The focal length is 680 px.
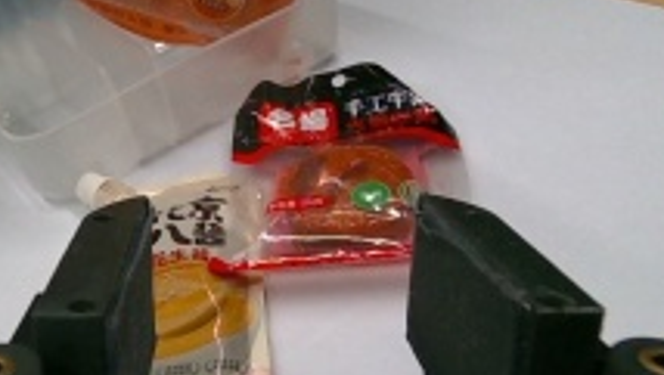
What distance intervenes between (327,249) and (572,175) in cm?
12.4

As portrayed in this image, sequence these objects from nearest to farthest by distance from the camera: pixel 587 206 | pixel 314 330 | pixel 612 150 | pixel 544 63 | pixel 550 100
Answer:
pixel 314 330, pixel 587 206, pixel 612 150, pixel 550 100, pixel 544 63

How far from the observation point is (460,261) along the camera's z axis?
8.7 cm

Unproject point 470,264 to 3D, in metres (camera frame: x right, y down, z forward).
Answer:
(0.016, 0.009, 0.085)

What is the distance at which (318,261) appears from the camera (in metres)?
0.286

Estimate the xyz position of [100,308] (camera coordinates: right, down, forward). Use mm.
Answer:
(-25, 13, 69)

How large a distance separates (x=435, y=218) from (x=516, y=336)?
24 mm

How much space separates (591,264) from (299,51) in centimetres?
21.3

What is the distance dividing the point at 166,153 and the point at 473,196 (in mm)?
173

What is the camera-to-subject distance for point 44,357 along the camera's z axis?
0.067 meters

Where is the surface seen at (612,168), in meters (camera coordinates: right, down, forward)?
(0.126, -0.008, 0.331)

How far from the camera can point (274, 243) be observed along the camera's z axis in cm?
29.3

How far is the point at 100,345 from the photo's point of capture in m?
0.068

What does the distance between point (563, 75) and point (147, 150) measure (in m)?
0.235

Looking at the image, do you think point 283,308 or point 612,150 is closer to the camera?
point 283,308

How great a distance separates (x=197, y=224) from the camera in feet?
1.008

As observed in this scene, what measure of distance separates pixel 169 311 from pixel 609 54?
29.0cm

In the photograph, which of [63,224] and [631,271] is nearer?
[631,271]

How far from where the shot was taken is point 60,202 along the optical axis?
1.177 ft

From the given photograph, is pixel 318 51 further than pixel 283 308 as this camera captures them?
Yes

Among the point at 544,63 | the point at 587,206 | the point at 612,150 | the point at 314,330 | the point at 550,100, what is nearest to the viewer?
the point at 314,330

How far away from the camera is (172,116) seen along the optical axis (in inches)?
14.67

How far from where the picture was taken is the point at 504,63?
415mm
